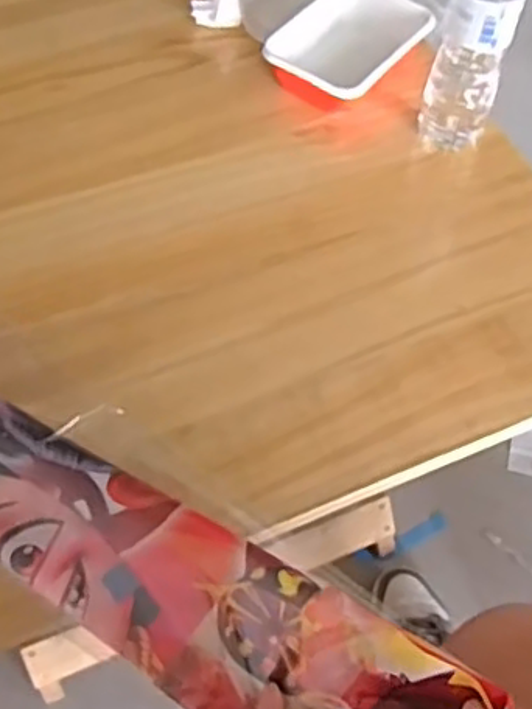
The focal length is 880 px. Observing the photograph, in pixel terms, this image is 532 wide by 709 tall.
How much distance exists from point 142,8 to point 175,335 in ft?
1.373

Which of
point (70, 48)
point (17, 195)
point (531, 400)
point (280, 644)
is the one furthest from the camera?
point (70, 48)

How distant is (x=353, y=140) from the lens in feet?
2.857

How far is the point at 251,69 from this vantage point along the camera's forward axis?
3.016 feet

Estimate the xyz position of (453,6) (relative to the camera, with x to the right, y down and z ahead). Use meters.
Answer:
(0.162, -0.297, 0.778)

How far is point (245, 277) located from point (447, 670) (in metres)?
0.406

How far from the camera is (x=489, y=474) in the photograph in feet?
4.057

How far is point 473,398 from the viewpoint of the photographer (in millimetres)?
716

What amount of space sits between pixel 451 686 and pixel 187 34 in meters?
0.731

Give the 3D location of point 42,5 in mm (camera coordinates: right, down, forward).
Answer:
(-230, -359, 947)

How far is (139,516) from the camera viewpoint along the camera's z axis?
19.93 inches

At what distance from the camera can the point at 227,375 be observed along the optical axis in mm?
716

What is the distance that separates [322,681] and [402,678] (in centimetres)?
4.4

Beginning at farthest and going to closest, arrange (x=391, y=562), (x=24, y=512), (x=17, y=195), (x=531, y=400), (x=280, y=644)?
(x=391, y=562) > (x=17, y=195) > (x=531, y=400) > (x=24, y=512) > (x=280, y=644)

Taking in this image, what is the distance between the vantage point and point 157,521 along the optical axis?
1.652 ft

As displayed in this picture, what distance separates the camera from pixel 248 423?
68.9 cm

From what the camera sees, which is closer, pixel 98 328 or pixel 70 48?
pixel 98 328

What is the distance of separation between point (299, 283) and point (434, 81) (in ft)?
0.811

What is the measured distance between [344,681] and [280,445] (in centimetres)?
24.0

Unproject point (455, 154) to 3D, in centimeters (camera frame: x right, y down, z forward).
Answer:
(18.7, -19.5, 87.8)

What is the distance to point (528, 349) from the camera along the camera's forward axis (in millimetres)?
748

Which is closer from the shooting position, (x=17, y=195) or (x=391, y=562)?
(x=17, y=195)
